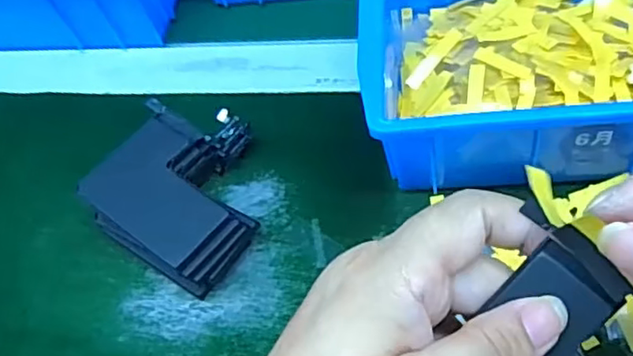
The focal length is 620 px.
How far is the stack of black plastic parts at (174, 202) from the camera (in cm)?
31.2
